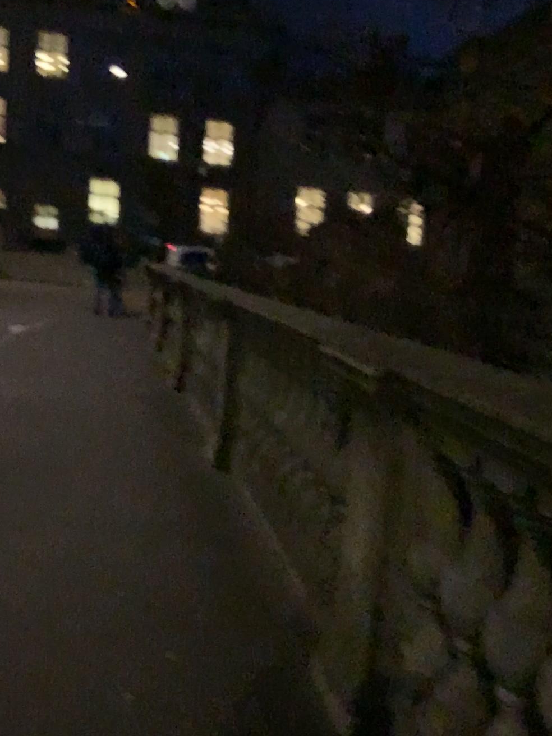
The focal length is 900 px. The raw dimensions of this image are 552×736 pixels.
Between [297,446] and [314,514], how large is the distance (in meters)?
0.52

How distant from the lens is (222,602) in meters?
3.44

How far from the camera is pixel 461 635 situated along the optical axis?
2258 millimetres

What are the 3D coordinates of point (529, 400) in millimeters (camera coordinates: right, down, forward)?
(537, 70, 1930)

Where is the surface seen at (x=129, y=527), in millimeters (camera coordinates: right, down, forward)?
(-706, 768, 4316)

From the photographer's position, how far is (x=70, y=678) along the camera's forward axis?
2.75m

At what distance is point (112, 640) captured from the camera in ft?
9.99

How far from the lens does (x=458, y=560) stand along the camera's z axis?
234cm

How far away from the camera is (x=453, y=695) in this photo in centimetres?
225

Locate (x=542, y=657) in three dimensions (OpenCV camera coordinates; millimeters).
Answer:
(550, 599, 1869)

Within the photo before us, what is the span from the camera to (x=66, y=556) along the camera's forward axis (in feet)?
12.6

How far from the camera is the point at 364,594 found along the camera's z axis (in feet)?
9.88

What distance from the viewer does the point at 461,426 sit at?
7.19ft
